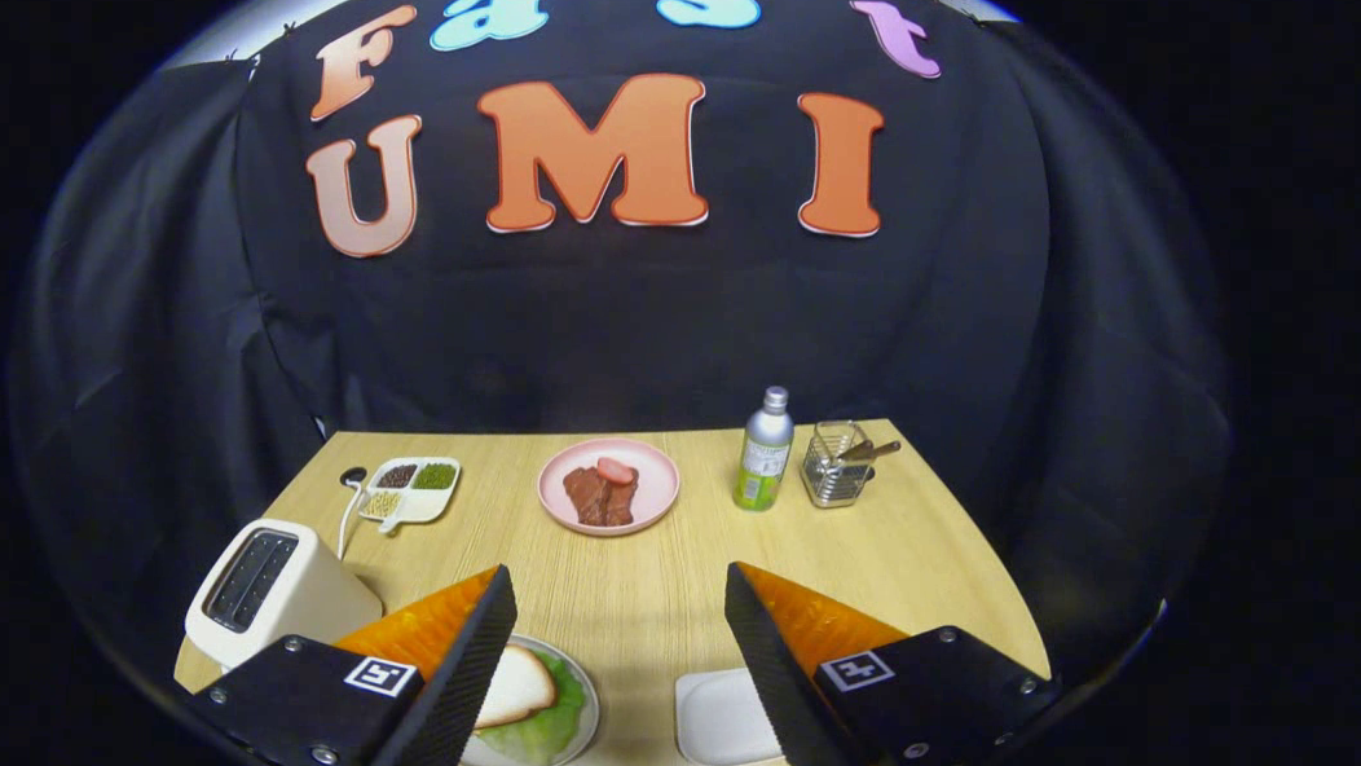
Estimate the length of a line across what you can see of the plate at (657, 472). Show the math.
Actual span: about 20.7 cm
Edge pixels: (537, 487), (678, 487)
Span in the image = 678 - 537 = 141 px
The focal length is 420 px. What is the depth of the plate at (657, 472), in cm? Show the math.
Depth = focal length * actual span / span in the image = 420 * 20.7 / 141 = 61.7 cm
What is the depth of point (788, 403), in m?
0.797
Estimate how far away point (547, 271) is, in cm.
70.9
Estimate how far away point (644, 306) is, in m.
0.725
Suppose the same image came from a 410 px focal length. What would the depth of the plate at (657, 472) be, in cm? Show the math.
Depth = focal length * actual span / span in the image = 410 * 20.7 / 141 = 60.2 cm
